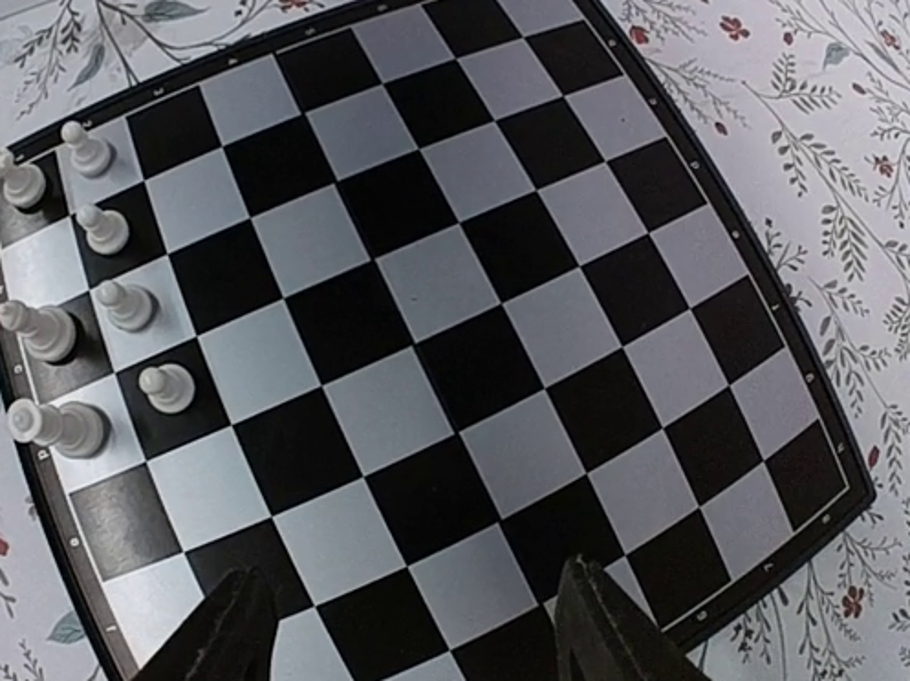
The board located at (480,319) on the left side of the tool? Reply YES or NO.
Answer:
NO
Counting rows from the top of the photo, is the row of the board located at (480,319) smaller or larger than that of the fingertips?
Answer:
smaller
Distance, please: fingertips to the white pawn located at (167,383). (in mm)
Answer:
118 millimeters
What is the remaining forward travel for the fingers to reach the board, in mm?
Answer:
116 millimeters
